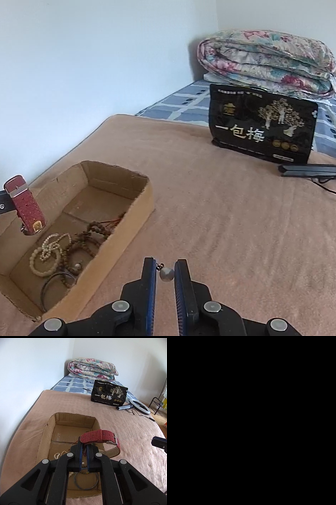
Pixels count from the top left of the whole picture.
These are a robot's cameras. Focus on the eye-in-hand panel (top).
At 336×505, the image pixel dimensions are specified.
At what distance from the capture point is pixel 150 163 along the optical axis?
47.8 centimetres

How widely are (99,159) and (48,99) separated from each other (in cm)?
21.5

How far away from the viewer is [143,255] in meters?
0.288

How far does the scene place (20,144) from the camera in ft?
1.451

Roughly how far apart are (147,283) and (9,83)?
52.3 cm

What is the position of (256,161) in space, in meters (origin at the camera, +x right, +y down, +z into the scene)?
(0.196, -0.020, 0.457)

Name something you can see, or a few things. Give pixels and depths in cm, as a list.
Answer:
- cardboard box (140, 205): 30.7 cm
- small silvery bead-like pendant (167, 273): 11.0 cm

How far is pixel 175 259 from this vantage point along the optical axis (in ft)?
0.917

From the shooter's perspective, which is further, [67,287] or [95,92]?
[95,92]

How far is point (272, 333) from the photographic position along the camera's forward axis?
4.9 cm

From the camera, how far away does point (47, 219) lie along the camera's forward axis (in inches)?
13.46

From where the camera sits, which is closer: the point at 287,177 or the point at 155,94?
the point at 287,177

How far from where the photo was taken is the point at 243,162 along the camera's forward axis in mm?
457

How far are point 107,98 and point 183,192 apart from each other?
1.465 ft

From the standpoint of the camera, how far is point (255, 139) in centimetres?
44.4

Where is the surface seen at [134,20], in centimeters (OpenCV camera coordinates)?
(-11.5, -55.0, 66.3)

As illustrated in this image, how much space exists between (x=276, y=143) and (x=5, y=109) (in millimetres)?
597

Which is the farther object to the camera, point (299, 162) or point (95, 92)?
point (95, 92)
